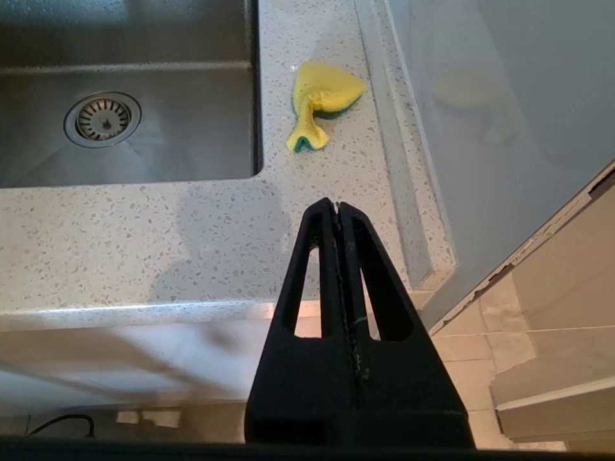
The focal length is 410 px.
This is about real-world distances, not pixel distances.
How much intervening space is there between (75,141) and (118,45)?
6.84 inches

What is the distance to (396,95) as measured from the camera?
317 millimetres

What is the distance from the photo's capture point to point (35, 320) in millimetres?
285

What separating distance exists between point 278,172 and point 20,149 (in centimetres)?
49.1

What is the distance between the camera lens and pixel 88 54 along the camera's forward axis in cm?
65.5

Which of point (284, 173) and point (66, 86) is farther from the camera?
point (66, 86)

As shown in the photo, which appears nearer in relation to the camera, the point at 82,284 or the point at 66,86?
the point at 82,284

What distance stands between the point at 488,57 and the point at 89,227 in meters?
0.285

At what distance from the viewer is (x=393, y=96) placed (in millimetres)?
317

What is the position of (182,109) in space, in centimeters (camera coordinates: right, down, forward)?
(-19.8, -19.2, 64.6)

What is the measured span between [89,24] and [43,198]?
43.8 cm

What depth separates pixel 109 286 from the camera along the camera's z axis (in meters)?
0.285

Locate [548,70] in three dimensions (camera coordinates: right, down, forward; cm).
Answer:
(9.6, -6.4, 16.6)

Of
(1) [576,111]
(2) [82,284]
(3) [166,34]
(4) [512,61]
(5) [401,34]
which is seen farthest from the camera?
(3) [166,34]

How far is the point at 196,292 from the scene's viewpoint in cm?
28.4

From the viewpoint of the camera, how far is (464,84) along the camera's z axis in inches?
9.24

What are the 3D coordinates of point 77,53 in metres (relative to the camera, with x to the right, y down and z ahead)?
(-0.374, -0.288, 0.653)

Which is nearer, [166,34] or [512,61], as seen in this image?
[512,61]

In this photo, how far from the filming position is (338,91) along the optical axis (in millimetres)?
346

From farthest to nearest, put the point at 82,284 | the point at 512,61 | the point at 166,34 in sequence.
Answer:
1. the point at 166,34
2. the point at 82,284
3. the point at 512,61

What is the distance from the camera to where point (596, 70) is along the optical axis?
14.2 centimetres

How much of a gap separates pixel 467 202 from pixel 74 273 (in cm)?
26.9

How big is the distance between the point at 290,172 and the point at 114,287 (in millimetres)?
156
